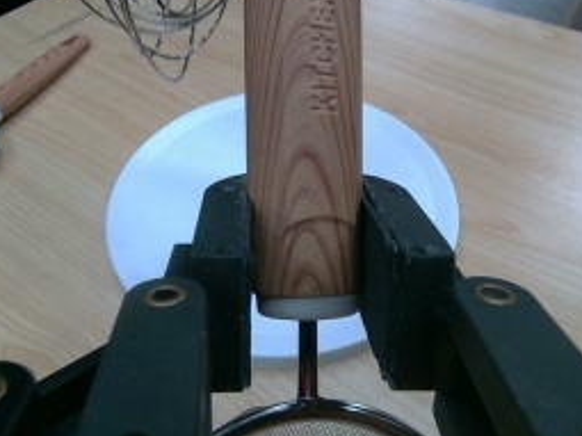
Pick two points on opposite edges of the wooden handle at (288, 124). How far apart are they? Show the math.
Real span ≈ 2.2 cm
Edge pixels: (248, 125), (360, 123)
Apparent span = sqrt((360 - 248)^2 + (125 - 123)^2) = 112 px
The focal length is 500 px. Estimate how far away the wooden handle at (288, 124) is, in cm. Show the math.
Depth = focal length * real span / apparent span = 500 * 2.2 / 112 = 9.8 cm
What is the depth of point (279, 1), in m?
0.094
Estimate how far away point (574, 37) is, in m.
0.421
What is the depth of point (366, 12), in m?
0.464
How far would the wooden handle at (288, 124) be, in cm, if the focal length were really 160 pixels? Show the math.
Depth = focal length * real span / apparent span = 160 * 2.2 / 112 = 3.1 cm
